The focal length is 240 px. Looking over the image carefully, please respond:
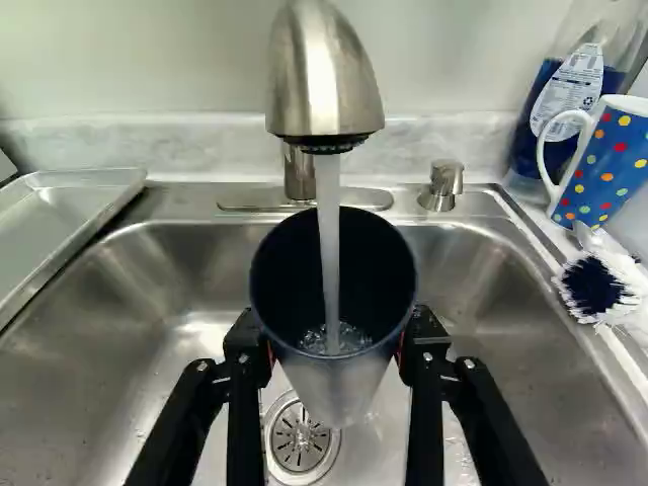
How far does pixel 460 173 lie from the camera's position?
318mm

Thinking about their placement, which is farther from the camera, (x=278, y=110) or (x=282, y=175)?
(x=282, y=175)

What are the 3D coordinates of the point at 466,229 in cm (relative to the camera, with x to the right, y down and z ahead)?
(17.6, -3.2, 31.8)

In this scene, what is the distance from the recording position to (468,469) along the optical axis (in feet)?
0.97

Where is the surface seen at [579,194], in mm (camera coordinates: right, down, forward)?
(295, -70, 282)

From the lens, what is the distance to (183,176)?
41.5cm

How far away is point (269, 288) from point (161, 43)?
1.328 ft

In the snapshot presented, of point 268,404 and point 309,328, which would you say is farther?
point 268,404

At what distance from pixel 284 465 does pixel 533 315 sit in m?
0.36

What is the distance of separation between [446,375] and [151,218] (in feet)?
1.32

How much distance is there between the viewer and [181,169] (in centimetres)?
41.2

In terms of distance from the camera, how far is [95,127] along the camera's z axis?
0.37 m

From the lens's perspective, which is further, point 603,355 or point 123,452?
point 123,452

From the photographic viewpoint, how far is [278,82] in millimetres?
100

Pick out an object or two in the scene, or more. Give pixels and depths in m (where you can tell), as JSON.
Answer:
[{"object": "faucet", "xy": [324, 71], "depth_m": 0.093}, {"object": "drain", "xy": [301, 440], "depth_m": 0.339}, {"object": "soap bottle", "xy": [567, 96], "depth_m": 0.278}, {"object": "steel sink", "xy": [122, 294], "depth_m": 0.336}, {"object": "dotted blue mug", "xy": [608, 162], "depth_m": 0.247}, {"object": "cup", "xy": [334, 390]}]

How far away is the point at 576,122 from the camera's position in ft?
0.92

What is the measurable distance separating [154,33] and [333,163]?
399mm

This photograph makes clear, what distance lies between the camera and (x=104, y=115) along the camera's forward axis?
1.220 ft
